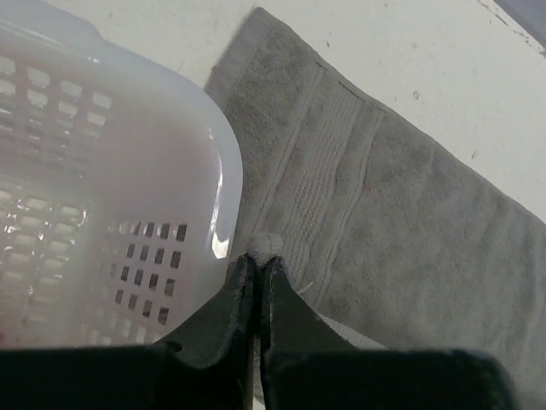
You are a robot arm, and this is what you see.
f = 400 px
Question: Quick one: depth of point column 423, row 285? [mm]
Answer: 333

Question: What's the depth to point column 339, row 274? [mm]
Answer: 294

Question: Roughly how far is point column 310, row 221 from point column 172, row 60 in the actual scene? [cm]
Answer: 13.9

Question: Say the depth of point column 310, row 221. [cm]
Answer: 28.6

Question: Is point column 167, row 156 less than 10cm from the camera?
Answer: No.

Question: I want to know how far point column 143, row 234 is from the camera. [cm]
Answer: 18.7

